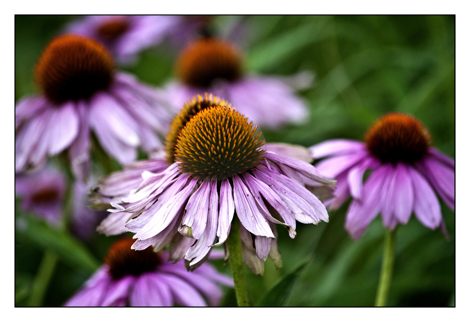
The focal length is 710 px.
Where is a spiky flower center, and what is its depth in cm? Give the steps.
Location: (218, 144)
Edge pixels: (176, 150), (263, 140)
Apparent span = √((263 − 176)² + (150 − 140)²) = 88 px
Actual span ≈ 3.3 cm
Distance = focal length × actual span ÷ apparent span = 710 × 3.3 ÷ 88 = 26.6 cm
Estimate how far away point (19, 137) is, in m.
0.36
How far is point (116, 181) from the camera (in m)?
0.29
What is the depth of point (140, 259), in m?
0.31
